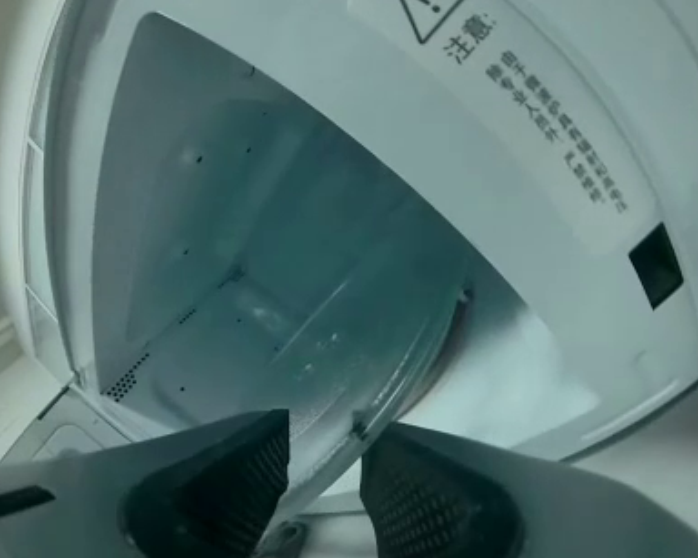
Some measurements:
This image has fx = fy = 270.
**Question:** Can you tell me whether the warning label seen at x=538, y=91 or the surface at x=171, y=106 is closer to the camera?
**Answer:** the warning label seen at x=538, y=91

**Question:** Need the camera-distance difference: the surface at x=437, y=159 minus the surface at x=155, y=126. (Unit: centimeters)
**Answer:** -2.4 centimeters

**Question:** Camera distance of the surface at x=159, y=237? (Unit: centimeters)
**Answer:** 17.6 centimeters

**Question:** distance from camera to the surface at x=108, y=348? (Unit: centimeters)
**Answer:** 14.8 centimeters

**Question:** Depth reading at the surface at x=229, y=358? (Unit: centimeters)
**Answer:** 30.2 centimeters

